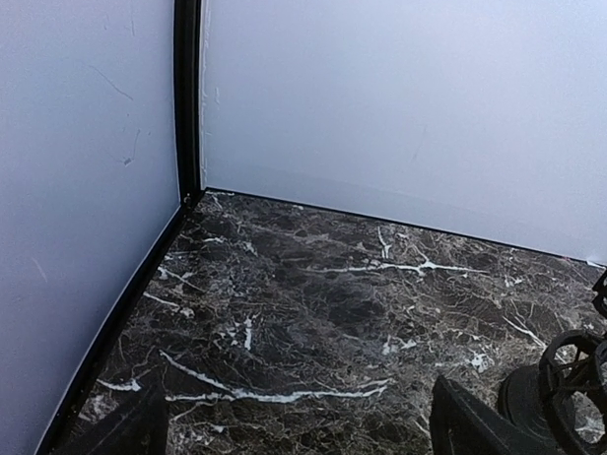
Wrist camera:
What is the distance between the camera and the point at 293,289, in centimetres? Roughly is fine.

39 centimetres.

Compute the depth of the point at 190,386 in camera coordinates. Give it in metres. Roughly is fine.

0.28 metres.

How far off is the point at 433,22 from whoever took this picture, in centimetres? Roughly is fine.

37 centimetres.

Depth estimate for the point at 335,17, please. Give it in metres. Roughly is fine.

0.39 metres.

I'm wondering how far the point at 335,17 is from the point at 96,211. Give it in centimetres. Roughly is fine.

38 centimetres.

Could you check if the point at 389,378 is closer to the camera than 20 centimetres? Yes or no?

No.

